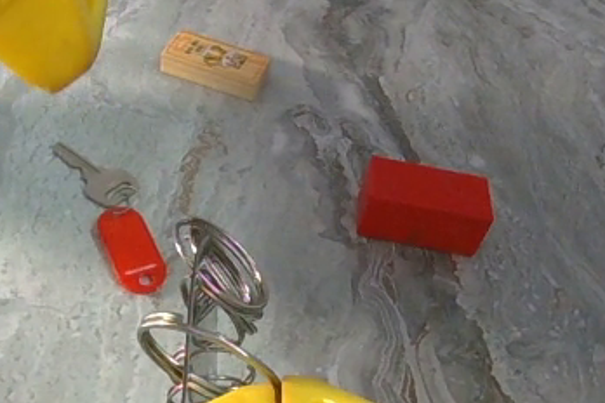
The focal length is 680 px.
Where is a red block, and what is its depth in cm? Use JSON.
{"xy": [416, 204], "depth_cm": 31.9}
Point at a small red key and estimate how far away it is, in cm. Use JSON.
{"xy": [134, 256], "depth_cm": 30.1}
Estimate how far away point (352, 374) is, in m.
0.283
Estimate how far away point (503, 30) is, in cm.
50.6
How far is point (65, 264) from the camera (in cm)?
30.1
